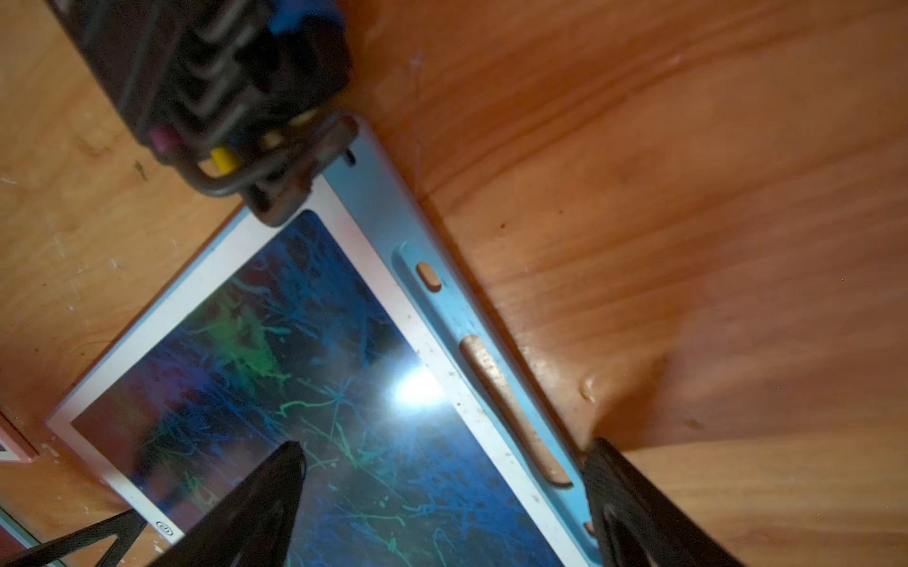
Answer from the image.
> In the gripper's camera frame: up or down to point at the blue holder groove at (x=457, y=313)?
up
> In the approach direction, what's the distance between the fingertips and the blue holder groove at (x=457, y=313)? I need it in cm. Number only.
1.4
